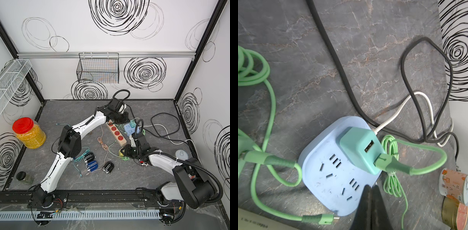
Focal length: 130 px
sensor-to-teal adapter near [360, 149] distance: 11.7 centimeters
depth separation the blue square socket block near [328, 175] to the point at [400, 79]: 10.6 centimeters
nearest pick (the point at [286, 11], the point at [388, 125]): The point at [286, 11]
